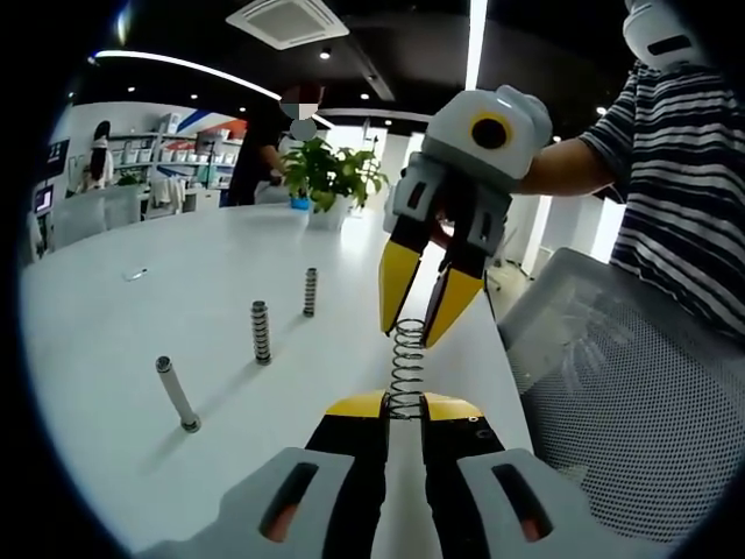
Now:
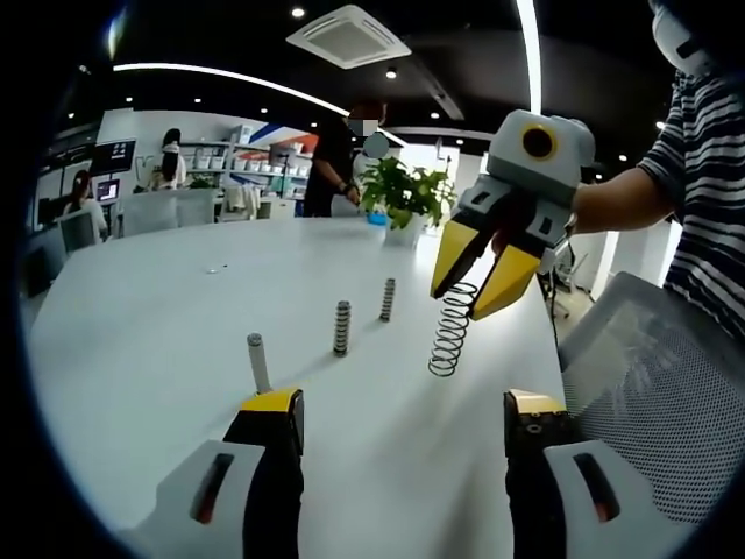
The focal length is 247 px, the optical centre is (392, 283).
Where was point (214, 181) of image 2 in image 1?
[142, 175]
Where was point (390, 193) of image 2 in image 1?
[313, 175]
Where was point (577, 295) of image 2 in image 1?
[508, 268]
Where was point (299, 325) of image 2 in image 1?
[218, 331]
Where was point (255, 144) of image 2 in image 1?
[183, 133]
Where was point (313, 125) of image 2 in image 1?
[242, 109]
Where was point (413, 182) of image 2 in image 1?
[338, 162]
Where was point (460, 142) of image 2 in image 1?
[388, 123]
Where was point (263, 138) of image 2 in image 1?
[191, 125]
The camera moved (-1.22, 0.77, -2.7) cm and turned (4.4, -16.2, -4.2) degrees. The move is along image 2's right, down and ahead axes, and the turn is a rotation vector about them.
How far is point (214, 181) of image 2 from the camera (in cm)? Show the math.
In image 1: (142, 175)
Lens distortion: too large to triangulate
Depth ≈ 327.1 cm
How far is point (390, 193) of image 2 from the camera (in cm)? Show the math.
In image 1: (313, 175)
Lens distortion: too large to triangulate
Depth ≈ 86.6 cm
